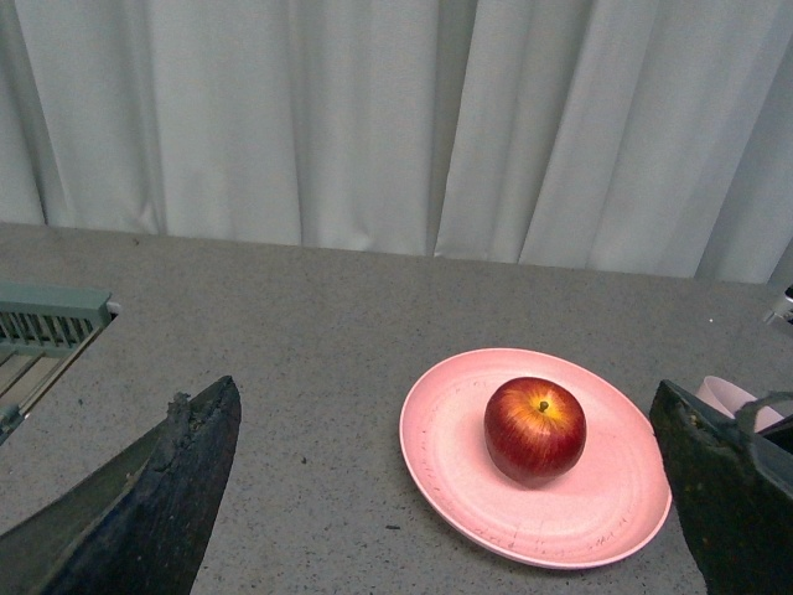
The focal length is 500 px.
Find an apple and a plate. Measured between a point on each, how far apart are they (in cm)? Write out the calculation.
Apple: at (535, 422), depth ≈ 37.2 cm
Plate: at (599, 513), depth ≈ 38.7 cm
Difference across the image ≈ 9.4 cm
Depth difference = 38.7 − 37.2 = 1.5 cm
Straight-line distance = √(difference across the image² + depth difference²) = √(9.4² + 1.5²) = 9.5 cm
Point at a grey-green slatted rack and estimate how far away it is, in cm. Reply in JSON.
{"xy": [51, 322], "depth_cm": 59.0}
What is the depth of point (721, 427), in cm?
8.1
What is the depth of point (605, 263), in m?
0.732
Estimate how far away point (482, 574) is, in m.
0.348
